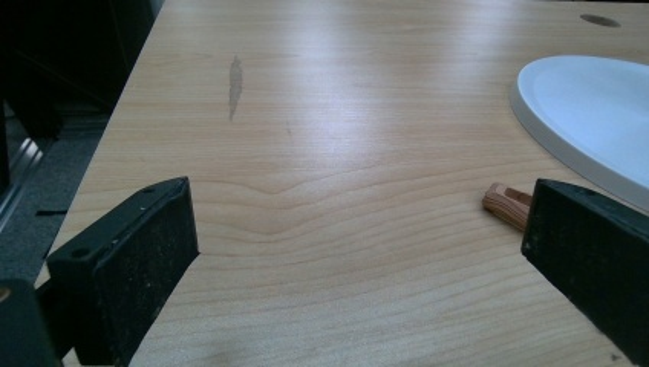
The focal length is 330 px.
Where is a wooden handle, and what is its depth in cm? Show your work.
Location: (505, 202)
Edge pixels: (502, 217), (515, 190)
Span in pixels = sqrt((515 - 502)^2 + (217 - 190)^2) = 30 px
Physical span ≈ 1.5 cm
Depth = focal length * physical span / span in pixels = 330 * 1.5 / 30 = 16.5 cm
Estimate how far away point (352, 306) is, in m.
0.127
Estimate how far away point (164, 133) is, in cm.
19.3
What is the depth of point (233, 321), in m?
0.119
